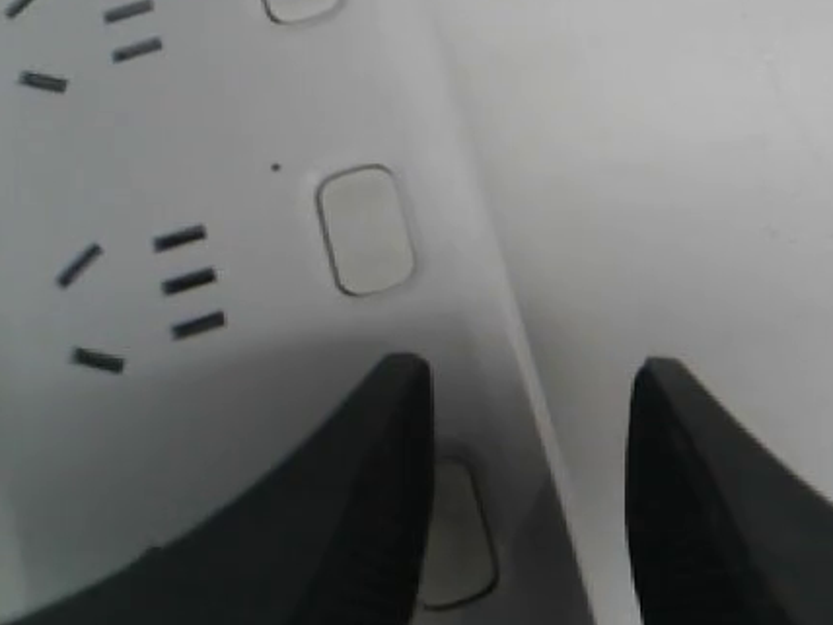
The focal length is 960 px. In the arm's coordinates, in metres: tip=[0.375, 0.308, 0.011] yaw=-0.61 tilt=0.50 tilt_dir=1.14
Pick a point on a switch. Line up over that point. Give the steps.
Switch: at (462, 534)
Going straight down, the gripper lands at: (532, 476)
Offset right in the picture ~ -0.009 m
Offset up in the picture ~ -0.008 m
Picture right, in the arm's axes = (cos(yaw), sin(yaw)) = (cos(-0.61), sin(-0.61)) = (0.820, -0.573)
Picture up, in the arm's axes = (-sin(yaw), cos(yaw)) = (0.573, 0.820)
Move = offset right * picture right + offset up * picture up = -0.009 * (0.820, -0.573) + (-0.008) * (0.573, 0.820) = (-0.012, -0.001) m
Goal = tip + move = (0.375, 0.308) + (-0.012, -0.001) = (0.363, 0.307) m
Length of the move = sqrt((-0.012)**2 + (-0.001)**2) = 0.012 m
Lined up to begin with (within 0.02 m)? 0.012 < 0.02, so yes
